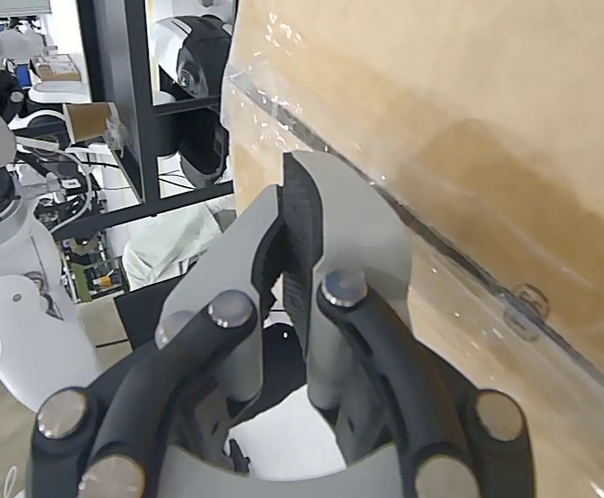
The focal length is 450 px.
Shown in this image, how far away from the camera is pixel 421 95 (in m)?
0.12

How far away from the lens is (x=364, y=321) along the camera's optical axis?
0.08 meters

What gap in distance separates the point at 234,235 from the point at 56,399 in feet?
0.15

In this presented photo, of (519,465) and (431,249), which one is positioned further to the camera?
(431,249)

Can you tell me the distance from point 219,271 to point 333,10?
0.09 meters

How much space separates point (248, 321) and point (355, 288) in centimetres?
2.1

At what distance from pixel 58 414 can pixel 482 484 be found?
0.06 metres

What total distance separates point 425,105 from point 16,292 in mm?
374

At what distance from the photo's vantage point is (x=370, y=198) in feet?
0.33

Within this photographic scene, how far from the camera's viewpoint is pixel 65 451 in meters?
0.07

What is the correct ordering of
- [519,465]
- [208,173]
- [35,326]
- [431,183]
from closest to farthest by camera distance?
[519,465] < [431,183] < [35,326] < [208,173]

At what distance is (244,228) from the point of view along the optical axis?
109mm

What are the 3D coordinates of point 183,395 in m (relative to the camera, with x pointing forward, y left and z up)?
(0.077, 0.019, -0.023)

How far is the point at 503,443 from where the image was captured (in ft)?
0.23

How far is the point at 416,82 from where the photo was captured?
11.9 centimetres

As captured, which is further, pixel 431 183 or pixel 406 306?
pixel 431 183

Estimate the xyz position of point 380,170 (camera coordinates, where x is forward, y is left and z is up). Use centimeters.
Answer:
(14.2, -2.4, 2.3)

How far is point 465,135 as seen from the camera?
11.3cm

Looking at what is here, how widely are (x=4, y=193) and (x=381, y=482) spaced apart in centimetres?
35.7

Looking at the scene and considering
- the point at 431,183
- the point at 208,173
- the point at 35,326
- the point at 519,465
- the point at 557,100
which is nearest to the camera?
the point at 519,465

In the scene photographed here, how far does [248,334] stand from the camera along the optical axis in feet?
0.28

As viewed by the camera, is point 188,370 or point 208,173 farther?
point 208,173

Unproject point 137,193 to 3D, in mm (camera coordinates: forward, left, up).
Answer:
(751, 278, 84)
